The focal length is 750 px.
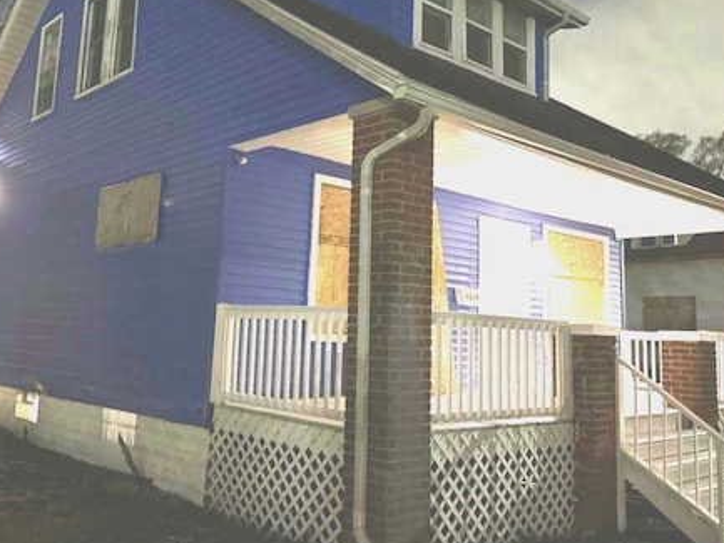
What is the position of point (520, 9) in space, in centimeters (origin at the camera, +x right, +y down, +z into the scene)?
(244, -403, 1136)

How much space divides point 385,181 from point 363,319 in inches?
45.0

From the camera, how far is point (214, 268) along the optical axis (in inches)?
314

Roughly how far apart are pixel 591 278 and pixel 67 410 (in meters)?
8.76

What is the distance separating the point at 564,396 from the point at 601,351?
1.92 feet

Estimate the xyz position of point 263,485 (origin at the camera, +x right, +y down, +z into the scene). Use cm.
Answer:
(-93, 199, 719)

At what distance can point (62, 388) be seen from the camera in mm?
10472

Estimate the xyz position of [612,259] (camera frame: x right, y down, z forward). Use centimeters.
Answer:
(462, -23, 1400)

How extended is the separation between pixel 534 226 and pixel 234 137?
6.08 metres

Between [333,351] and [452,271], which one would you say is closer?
[333,351]

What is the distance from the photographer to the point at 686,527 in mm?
7338

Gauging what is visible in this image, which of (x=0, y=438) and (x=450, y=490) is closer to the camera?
(x=450, y=490)

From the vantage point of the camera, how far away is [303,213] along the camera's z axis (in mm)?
8852

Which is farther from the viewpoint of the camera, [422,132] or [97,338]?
[97,338]

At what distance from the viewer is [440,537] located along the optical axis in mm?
6489

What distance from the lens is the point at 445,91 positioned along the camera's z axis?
638cm

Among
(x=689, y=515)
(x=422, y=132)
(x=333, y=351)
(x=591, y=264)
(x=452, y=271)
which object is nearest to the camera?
(x=422, y=132)

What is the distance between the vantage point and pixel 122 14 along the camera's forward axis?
34.5 feet

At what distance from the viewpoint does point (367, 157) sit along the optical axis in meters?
6.20

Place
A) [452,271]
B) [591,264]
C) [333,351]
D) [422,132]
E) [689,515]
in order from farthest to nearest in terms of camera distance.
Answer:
[591,264], [452,271], [333,351], [689,515], [422,132]

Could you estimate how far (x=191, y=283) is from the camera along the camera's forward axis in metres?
8.30

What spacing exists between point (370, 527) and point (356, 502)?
21 centimetres

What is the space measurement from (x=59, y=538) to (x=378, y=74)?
4815 millimetres
